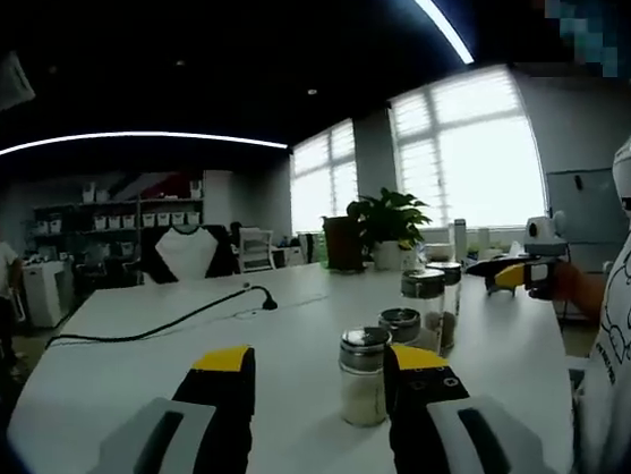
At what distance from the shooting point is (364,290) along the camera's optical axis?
0.695 meters

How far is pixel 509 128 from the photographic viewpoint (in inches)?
63.30

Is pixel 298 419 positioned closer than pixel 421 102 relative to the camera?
Yes

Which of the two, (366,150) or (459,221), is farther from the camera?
(366,150)

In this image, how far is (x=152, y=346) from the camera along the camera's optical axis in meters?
0.308

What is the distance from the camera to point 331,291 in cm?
71.5

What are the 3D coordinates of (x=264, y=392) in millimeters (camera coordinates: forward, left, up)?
(225, 59, -177)

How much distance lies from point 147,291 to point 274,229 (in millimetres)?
4394

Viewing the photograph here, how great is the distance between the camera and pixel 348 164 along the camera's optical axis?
3.450m

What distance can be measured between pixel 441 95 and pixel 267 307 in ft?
9.588

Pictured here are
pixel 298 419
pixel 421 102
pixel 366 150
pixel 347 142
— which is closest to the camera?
pixel 298 419

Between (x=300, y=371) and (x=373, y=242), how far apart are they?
84.3 cm

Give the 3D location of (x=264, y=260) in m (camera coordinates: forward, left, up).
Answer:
(3.124, 0.680, -0.307)

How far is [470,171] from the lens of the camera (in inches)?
80.66

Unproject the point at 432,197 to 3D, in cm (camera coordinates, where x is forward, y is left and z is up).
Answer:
(245.1, -131.7, 45.1)

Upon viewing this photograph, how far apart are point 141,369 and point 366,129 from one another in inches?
135.54

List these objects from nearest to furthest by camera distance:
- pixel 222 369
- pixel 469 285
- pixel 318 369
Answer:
pixel 222 369
pixel 318 369
pixel 469 285

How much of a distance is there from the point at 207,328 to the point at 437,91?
311.0 centimetres

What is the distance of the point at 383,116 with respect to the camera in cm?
281.6

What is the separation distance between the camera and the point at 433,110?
229.4 cm

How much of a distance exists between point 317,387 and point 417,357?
20.6 centimetres

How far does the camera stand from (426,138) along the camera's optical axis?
2425 millimetres

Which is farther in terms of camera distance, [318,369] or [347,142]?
[347,142]
